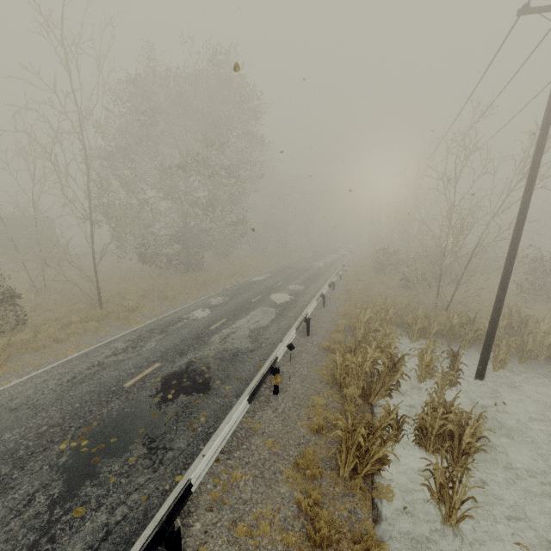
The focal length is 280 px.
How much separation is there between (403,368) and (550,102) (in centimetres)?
1022

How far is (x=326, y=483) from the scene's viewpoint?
5934 millimetres

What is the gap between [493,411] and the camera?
9023 millimetres

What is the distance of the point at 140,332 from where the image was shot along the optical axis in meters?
13.0

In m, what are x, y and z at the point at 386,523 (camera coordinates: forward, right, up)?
(5.52, 2.24, -4.98)

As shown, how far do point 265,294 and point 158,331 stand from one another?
849cm

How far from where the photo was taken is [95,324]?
13.3 meters

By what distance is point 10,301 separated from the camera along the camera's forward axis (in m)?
12.4

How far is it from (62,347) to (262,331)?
861cm

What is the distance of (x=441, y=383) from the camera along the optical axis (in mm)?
9258

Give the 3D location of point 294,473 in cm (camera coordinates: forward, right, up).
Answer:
(614, 43, -440)

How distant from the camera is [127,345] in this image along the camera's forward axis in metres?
11.5

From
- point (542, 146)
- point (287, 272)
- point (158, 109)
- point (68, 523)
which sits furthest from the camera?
point (287, 272)

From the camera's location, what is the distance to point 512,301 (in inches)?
784

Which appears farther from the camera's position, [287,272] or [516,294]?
[287,272]

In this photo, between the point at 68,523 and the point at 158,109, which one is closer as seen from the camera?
the point at 68,523

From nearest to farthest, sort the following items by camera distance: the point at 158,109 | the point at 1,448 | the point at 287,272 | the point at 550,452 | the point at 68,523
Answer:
the point at 68,523 < the point at 1,448 < the point at 550,452 < the point at 158,109 < the point at 287,272

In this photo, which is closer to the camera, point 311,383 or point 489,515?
point 489,515

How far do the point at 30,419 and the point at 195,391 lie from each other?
4.14 meters

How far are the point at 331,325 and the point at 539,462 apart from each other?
9.00 metres
